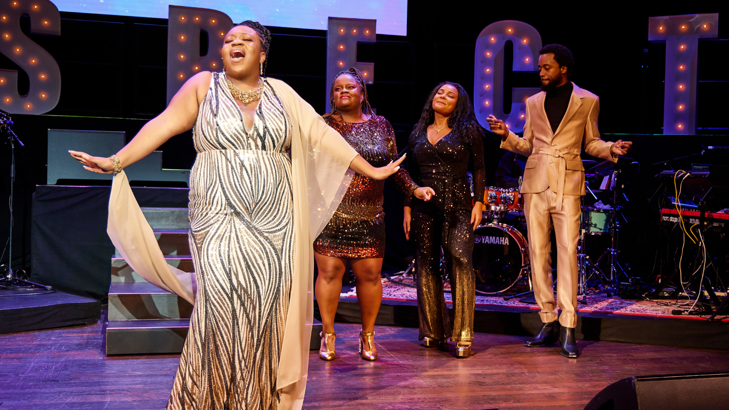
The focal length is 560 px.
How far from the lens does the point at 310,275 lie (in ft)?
8.12

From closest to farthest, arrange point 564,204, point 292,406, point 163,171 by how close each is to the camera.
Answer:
1. point 292,406
2. point 564,204
3. point 163,171

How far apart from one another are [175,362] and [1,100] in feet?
13.0

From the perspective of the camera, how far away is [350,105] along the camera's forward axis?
12.0 ft

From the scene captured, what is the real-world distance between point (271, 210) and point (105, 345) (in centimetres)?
224

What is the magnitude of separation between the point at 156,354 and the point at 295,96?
2181mm

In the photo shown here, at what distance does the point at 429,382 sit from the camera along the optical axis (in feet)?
10.5

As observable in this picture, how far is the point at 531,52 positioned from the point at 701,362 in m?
4.26

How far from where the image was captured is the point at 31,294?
4.87 metres

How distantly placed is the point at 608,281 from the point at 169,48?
5.69 m

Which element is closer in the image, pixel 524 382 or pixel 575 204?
pixel 524 382

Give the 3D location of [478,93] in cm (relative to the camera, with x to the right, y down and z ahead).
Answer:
(145, -143, 710)

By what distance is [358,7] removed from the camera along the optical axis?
7297 millimetres

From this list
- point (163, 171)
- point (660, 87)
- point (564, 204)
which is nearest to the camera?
point (564, 204)

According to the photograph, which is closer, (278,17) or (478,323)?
(478,323)

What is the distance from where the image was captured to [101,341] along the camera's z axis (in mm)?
3998

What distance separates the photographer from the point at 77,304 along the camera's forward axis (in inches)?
177

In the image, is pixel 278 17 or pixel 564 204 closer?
pixel 564 204

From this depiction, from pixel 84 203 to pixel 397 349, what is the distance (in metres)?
3.40

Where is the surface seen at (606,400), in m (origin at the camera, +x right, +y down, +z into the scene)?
(0.69, 0.56, 1.59)

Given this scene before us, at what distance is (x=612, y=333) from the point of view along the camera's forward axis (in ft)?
14.4

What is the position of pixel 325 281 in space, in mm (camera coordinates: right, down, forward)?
(-259, 509, 3695)

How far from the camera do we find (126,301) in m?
3.87
